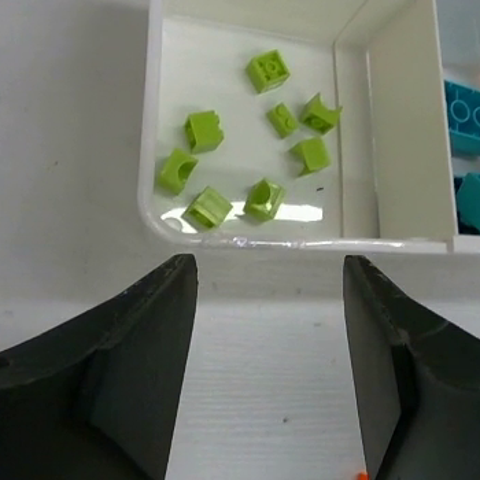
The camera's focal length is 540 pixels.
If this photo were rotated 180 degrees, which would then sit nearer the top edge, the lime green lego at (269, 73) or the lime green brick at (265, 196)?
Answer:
the lime green brick
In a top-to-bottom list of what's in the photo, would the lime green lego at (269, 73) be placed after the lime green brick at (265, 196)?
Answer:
no
